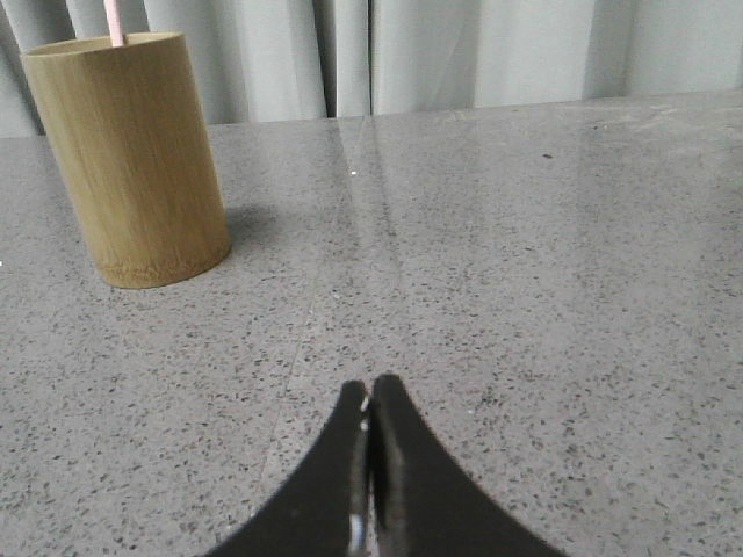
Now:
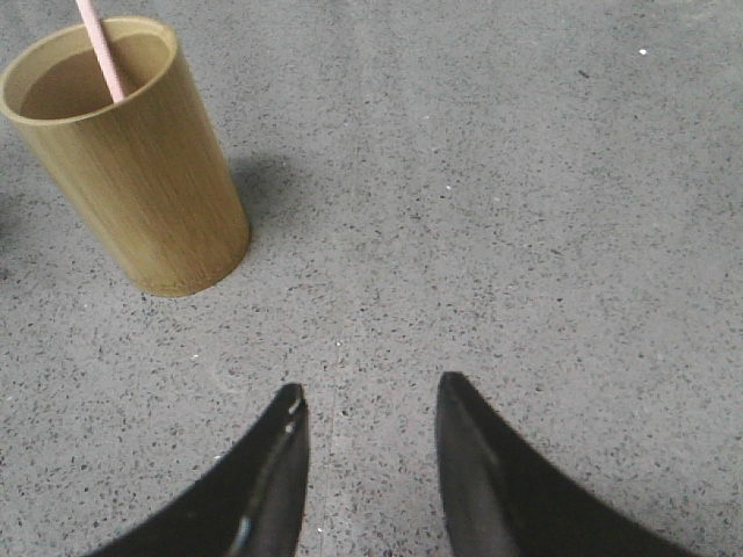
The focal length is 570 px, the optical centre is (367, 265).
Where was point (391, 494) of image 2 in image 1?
hidden
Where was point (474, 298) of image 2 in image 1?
[449, 279]
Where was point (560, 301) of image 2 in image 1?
[536, 278]
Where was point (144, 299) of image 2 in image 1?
[113, 291]
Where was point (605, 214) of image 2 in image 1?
[575, 226]
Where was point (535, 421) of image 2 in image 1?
[515, 358]
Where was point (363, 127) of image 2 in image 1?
[348, 188]
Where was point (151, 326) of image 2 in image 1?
[114, 308]
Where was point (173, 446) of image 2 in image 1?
[111, 390]
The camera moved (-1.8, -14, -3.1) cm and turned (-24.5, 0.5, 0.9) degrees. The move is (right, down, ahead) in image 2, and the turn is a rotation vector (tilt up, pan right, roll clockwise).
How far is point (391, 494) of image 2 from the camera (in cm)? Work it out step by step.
In image 1: hidden, so can't triangulate
Depth by eye ≈ 25.8 cm
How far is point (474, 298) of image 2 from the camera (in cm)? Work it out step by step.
In image 1: (449, 279)
Lens distortion: small
Without the rotation = (449, 279) rotated by (24.5, -0.5, -0.9) degrees = (449, 21)
Disparity in y = 21 - 298 = -277 px
Pixels from centre = 21 - 265 = -244 px
Depth = (focal length * move down - pixels from centre * move ahead) / disparity = (570 * (-14) - (-244) * (-3.1)) / (-277) = (-7980 - 756.4) / (-277) = -8736.4 / (-277) = 31.5 cm
